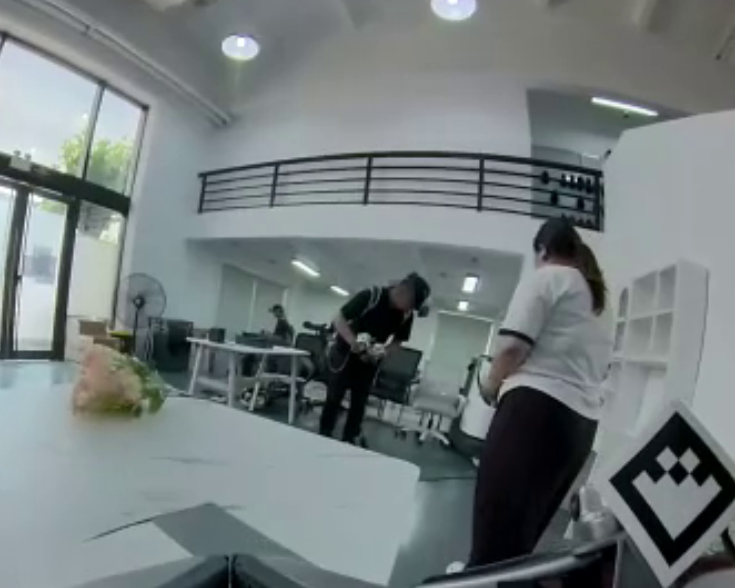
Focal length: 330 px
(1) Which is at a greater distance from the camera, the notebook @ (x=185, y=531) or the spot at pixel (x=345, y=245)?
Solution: spot at pixel (x=345, y=245)
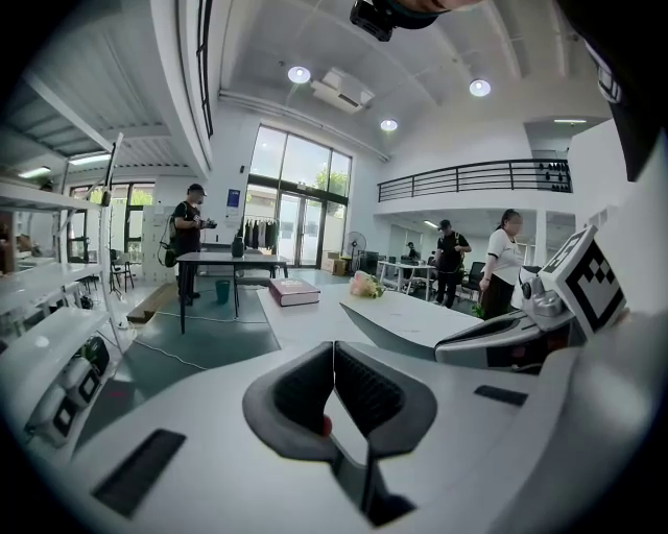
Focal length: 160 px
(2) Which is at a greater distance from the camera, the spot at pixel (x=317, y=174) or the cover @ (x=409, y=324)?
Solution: spot at pixel (x=317, y=174)
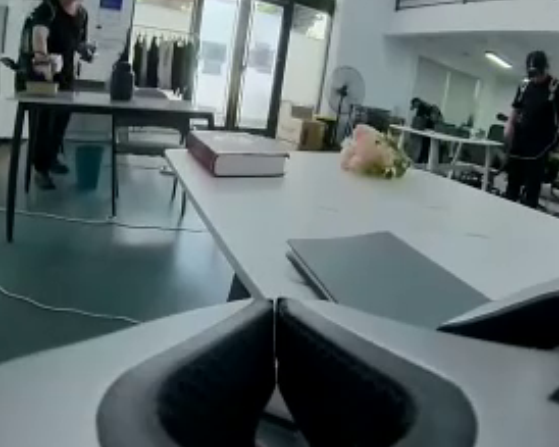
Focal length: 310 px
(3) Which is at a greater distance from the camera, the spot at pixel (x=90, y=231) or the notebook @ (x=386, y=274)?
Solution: spot at pixel (x=90, y=231)
